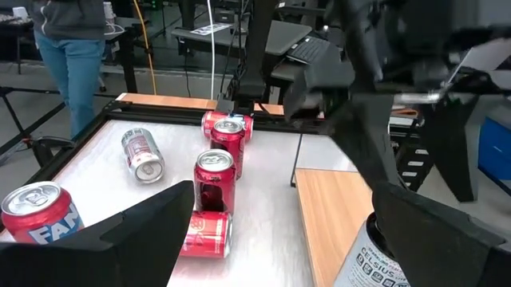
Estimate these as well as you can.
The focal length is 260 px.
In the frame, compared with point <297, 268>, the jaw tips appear higher.
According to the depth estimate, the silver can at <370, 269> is 19.2 centimetres from the camera.
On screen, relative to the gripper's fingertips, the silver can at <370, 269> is lower.
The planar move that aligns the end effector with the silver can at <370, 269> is 7.4 centimetres right and 9.8 centimetres down.
